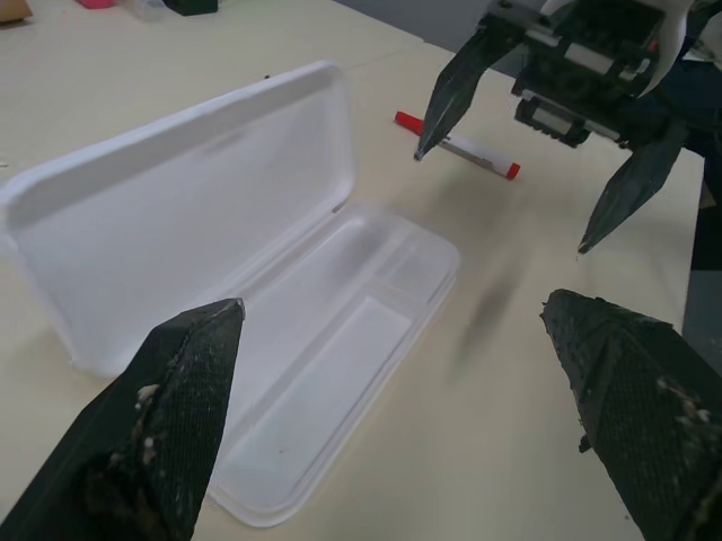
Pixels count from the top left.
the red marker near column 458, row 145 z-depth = 41.5 cm.
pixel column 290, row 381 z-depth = 21.7 cm.
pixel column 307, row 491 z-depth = 18.6 cm.
